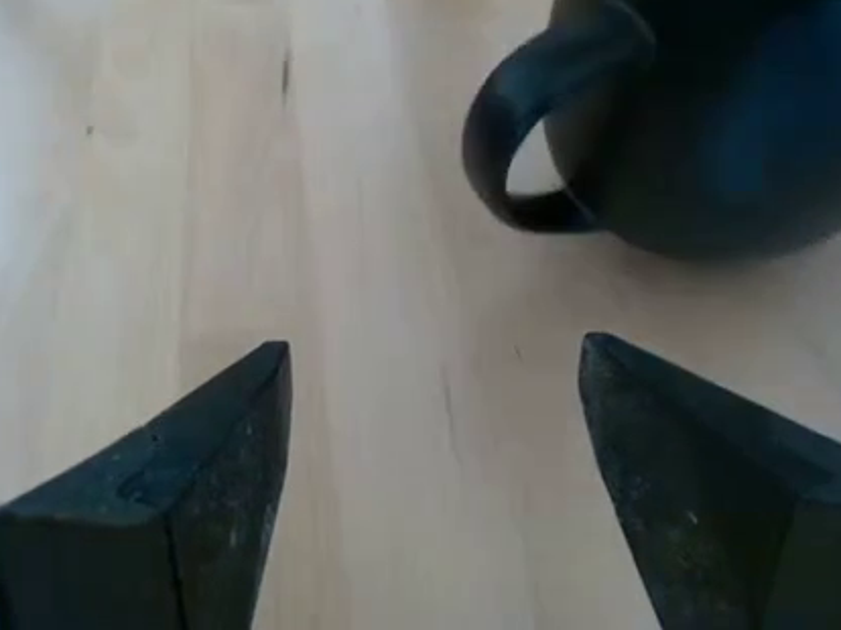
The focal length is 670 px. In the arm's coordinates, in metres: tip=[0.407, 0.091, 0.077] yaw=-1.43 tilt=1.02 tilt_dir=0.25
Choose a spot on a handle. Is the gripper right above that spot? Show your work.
Handle: pixel (581, 53)
Spot straight below the gripper: (469, 531)
Offset right in the image ≈ 0.037 m
Offset up in the image ≈ 0.077 m
Image right, in the arm's axes = (cos(yaw), sin(yaw)) = (cos(-1.43), sin(-1.43)) = (0.140, -0.990)
Image up, in the arm's axes = (-sin(yaw), cos(yaw)) = (0.990, 0.140)
Move = offset right × image right + offset up × image up = 0.037 × (0.140, -0.990) + 0.077 × (0.990, 0.140) = (0.081, -0.026) m
Goal = tip + move = (0.407, 0.091) + (0.081, -0.026) = (0.488, 0.065) m
Distance to move = √(0.081² + (-0.026)²) = 0.085 m
Lined up (within 0.02 m)? 0.085 ≥ 0.02, so no
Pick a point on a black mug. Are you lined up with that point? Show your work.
Black mug: pixel (774, 82)
Spot straight below the gripper: (469, 531)
Offset right in the image ≈ 0.075 m
Offset up in the image ≈ 0.064 m
Image right, in the arm's axes = (cos(yaw), sin(yaw)) = (cos(-1.43), sin(-1.43)) = (0.140, -0.990)
Image up, in the arm's axes = (-sin(yaw), cos(yaw)) = (0.990, 0.140)
Move = offset right × image right + offset up × image up = 0.075 × (0.140, -0.990) + 0.064 × (0.990, 0.140) = (0.074, -0.065) m
Goal = tip + move = (0.407, 0.091) + (0.074, -0.065) = (0.481, 0.026) m
Distance to move = √(0.074² + (-0.065)²) = 0.098 m
Lined up (within 0.02 m)? 0.098 ≥ 0.02, so no
